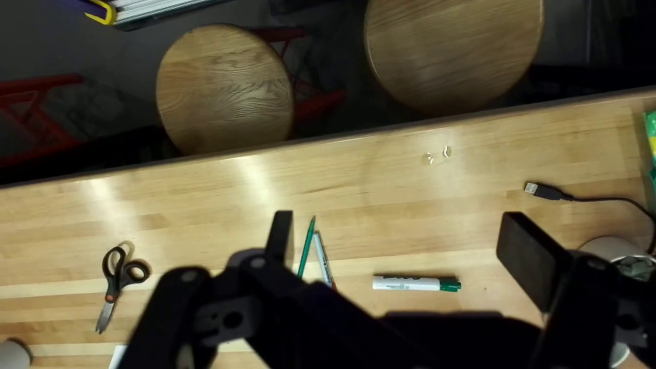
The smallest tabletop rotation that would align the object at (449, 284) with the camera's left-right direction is 4°.
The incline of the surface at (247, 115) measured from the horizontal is 1°.
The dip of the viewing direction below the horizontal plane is 70°.
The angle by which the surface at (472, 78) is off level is 1°.
